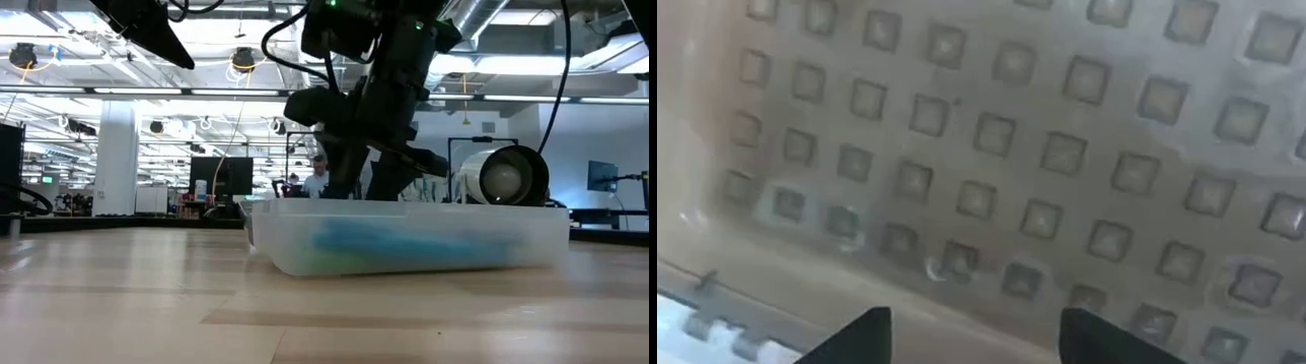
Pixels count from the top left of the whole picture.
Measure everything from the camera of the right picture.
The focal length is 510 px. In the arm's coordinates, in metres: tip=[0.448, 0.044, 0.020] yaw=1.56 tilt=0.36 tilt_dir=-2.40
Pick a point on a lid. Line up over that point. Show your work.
Lid: pixel (990, 253)
Spot straight below the gripper: (994, 297)
Offset right in the picture ≈ -0.001 m
Offset up in the picture ≈ 0.012 m
Picture right, in the arm's axes = (cos(yaw), sin(yaw)) = (cos(1.56), sin(1.56)) = (0.011, 1.000)
Picture up, in the arm's axes = (-sin(yaw), cos(yaw)) = (-1.000, 0.011)
Move = offset right × picture right + offset up × picture up = -0.001 × (0.011, 1.000) + 0.012 × (-1.000, 0.011) = (-0.012, -0.001) m
New position = tip + move = (0.448, 0.044) + (-0.012, -0.001) = (0.436, 0.043) m
Length of the move = √((-0.012)² + (-0.001)²) = 0.012 m
Lined up before the move (within 0.02 m)? 0.012 < 0.02, so yes
